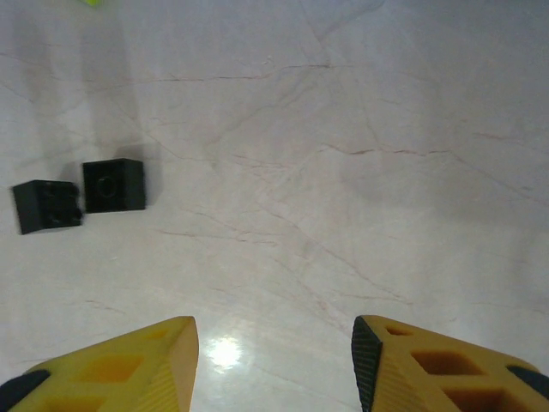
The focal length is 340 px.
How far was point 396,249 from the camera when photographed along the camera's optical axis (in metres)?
0.19

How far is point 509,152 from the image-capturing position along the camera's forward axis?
0.572 feet

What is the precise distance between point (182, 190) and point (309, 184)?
0.08 metres

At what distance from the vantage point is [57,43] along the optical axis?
237 mm

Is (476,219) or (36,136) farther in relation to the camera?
(36,136)

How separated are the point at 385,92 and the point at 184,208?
0.456 ft

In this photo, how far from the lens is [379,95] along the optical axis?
189 mm

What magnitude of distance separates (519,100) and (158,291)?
0.777ft

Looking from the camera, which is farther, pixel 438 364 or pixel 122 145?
pixel 122 145

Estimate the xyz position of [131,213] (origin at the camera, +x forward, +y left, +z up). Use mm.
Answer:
(226, 93, -4)

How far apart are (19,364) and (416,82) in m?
0.33

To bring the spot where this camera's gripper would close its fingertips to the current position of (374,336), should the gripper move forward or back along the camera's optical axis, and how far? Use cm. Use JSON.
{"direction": "back", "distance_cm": 1.7}

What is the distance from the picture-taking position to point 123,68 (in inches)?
8.87

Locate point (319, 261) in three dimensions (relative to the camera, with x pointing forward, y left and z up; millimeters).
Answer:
(198, -29, -32)

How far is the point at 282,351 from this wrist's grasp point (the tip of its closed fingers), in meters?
0.12

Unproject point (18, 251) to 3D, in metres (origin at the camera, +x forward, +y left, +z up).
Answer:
(0.248, 0.188, -0.033)

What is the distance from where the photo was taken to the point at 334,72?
0.636ft

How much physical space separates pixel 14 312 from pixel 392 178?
0.28m

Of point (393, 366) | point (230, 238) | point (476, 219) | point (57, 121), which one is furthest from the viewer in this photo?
point (57, 121)

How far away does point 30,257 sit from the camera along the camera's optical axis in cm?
24.6

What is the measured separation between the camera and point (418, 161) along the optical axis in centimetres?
18.5

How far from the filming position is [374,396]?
0.08 metres

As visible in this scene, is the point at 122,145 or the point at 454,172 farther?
the point at 122,145

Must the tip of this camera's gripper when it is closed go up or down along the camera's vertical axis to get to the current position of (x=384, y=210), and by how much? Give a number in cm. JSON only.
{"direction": "up", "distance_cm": 3.3}

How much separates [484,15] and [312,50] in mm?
91

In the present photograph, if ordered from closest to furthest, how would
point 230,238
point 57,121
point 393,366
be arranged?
point 393,366
point 230,238
point 57,121

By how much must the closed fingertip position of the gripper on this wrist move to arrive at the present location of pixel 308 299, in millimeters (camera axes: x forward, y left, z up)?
(107, -21, -20)
